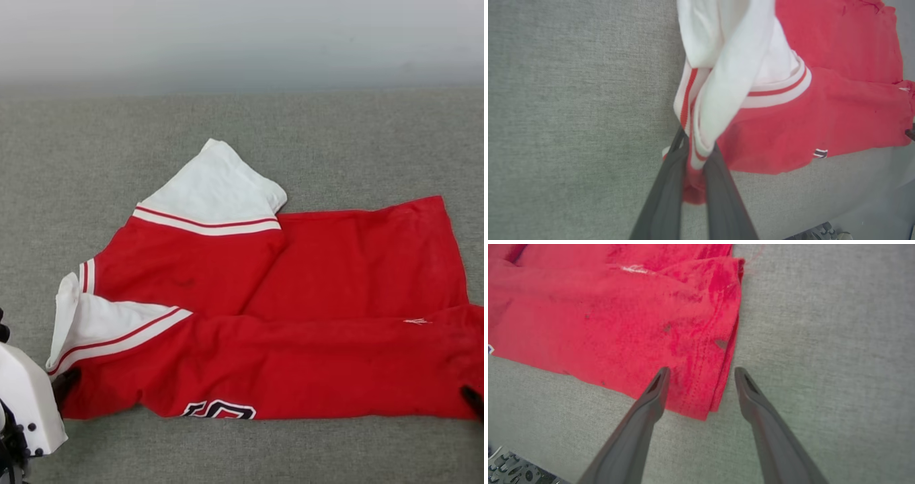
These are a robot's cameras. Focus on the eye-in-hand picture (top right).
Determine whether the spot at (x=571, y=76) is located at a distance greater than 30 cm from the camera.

No.

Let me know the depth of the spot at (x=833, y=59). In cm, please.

19.1 cm.

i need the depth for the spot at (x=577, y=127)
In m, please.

0.110 m.

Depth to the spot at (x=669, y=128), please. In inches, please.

5.2 in.

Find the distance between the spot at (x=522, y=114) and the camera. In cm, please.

10.0 cm.

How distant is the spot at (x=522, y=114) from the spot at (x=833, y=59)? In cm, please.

29.8 cm.

